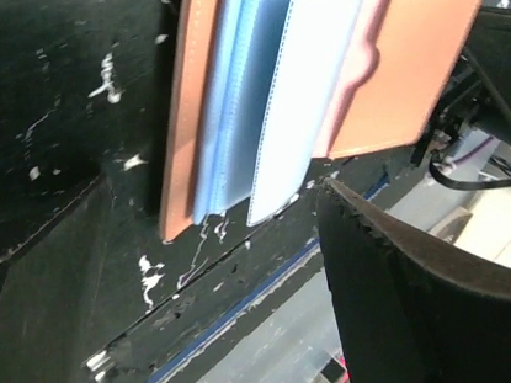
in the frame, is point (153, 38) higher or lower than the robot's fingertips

Higher.

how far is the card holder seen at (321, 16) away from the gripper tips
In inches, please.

2.4 in.

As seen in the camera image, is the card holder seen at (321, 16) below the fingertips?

No.

